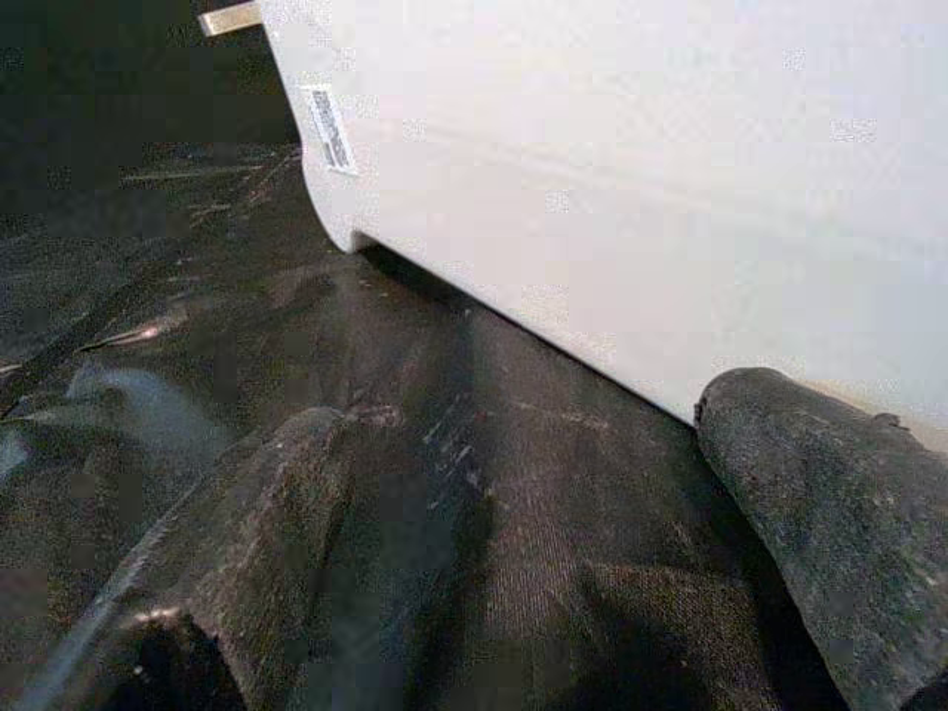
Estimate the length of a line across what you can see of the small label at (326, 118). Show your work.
True size ≈ 3.2 cm
Opposite edges: (316, 86), (345, 172)
Apparent size = √((345 − 316)² + (172 − 86)²) = 91 px
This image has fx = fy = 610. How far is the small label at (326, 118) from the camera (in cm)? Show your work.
Depth = focal length × true size ÷ apparent size = 610 × 3.2 ÷ 91 = 21.5 cm
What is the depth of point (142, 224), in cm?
41.4
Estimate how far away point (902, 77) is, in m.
0.075
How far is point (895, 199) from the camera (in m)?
0.081
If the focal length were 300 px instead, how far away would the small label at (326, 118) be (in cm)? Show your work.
Depth = focal length × true size ÷ apparent size = 300 × 3.2 ÷ 91 = 10.5 cm
